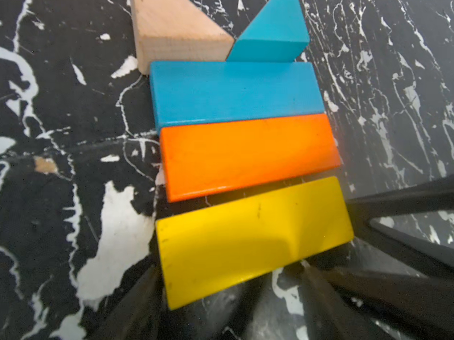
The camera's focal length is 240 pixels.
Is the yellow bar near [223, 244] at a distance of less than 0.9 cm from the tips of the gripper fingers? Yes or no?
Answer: no
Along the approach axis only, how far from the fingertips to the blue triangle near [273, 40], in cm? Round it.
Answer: Roughly 6 cm.
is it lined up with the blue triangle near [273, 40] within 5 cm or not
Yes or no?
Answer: no
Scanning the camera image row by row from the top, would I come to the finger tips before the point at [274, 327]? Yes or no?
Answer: Yes.
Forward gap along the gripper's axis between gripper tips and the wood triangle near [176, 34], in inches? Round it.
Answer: Approximately 2 in.
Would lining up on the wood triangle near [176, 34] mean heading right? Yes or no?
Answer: no
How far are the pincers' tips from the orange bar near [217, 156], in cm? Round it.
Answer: About 5 cm.
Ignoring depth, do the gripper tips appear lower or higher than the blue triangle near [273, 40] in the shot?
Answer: Lower.
